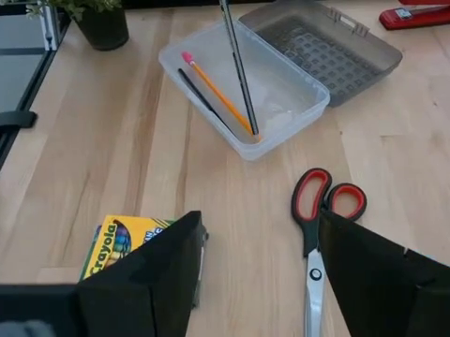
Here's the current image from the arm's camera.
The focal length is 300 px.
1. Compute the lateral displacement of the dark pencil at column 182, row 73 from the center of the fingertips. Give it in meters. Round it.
0.08m left
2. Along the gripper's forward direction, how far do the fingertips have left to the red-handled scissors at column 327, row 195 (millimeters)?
~201mm
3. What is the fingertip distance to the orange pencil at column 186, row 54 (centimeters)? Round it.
~39cm
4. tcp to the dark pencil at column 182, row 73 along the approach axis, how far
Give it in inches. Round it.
~14in
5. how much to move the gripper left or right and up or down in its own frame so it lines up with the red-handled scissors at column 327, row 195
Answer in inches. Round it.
4in right, 3in down
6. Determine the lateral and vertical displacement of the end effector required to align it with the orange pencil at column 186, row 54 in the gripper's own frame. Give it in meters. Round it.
0.08m left, 0.06m up
